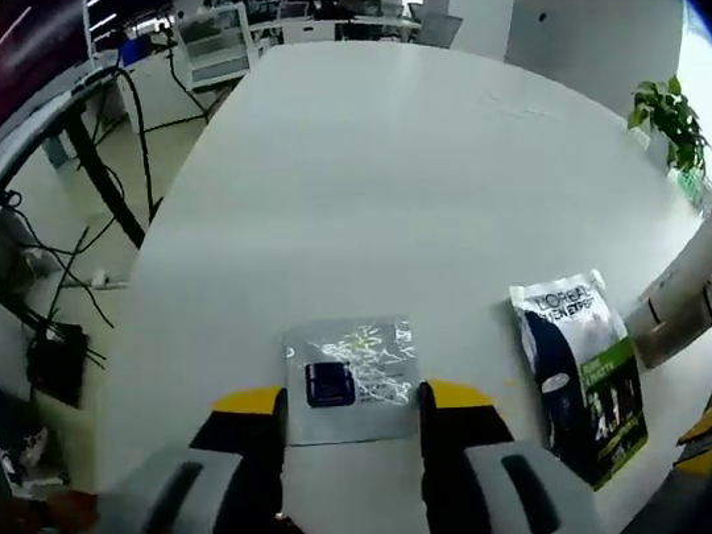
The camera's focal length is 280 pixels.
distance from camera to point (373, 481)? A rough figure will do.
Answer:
approx. 10 centimetres
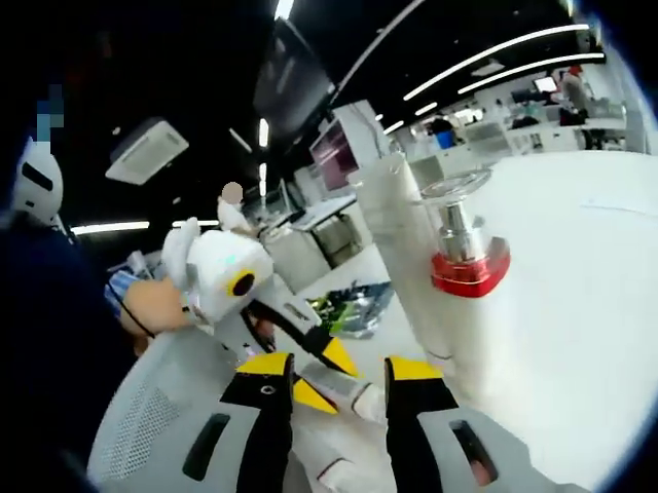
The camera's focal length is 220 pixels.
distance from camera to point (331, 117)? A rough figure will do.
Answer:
approx. 70 centimetres
